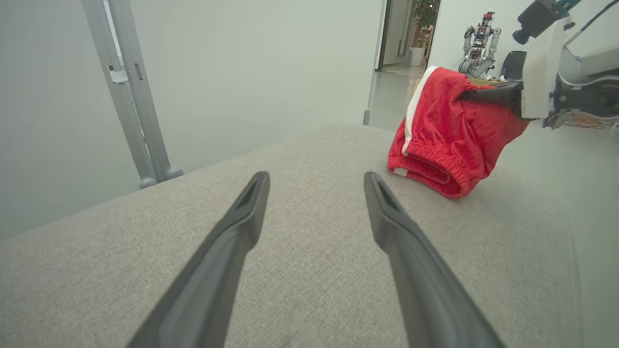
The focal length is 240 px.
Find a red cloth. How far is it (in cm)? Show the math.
Position in the image: (454, 133)
Endpoints: (407, 113), (498, 155)
Size in pixels = √((498 - 407)² + (155 - 113)²) = 100 px
Real size ≈ 13.1 cm
Distance from the camera = focal length · real size / size in pixels = 240 · 13.1 / 100 = 31.4 cm
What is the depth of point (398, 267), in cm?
7.3
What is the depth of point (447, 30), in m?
3.20
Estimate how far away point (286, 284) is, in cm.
19.3
